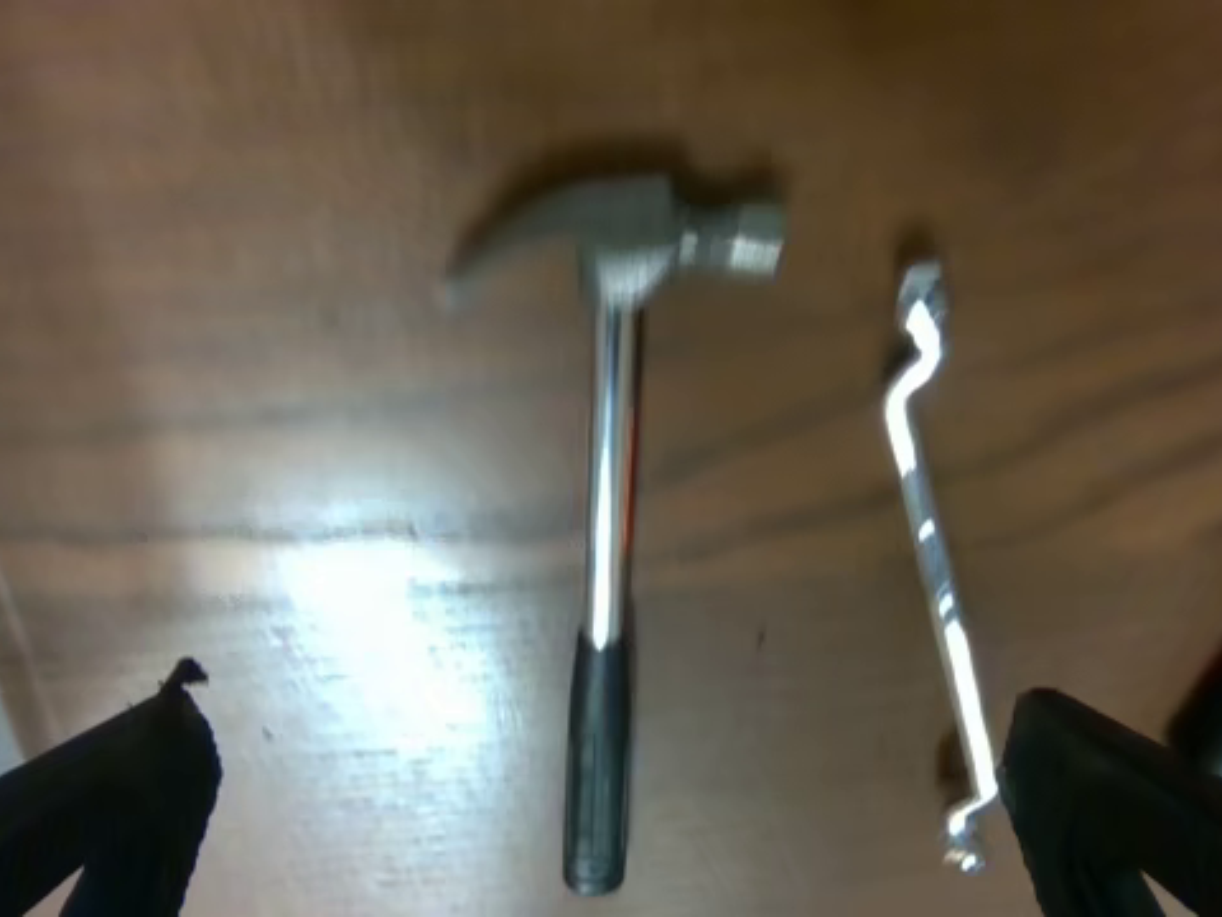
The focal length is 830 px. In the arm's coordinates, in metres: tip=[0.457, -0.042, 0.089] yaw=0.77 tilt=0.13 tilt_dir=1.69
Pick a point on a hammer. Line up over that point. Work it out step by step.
Hammer: at (607, 510)
Going straight down, the gripper lands at: (569, 467)
Gap right in the image ≈ 0.009 m
Gap up in the image ≈ -0.010 m
Image right, in the arm's axes = (cos(yaw), sin(yaw)) = (cos(0.77), sin(0.77)) = (0.718, 0.696)
Image up, in the arm's axes = (-sin(yaw), cos(yaw)) = (-0.696, 0.718)
Move = gap right × image right + gap up × image up = 0.009 × (0.718, 0.696) + (-0.010) × (-0.696, 0.718) = (0.013, -0.001) m
Target = tip + move = (0.457, -0.042) + (0.013, -0.001) = (0.470, -0.043) m
Distance to move = √(0.013² + (-0.001)²) = 0.013 m
Lined up before the move (within 0.02 m)? 0.013 < 0.02, so yes
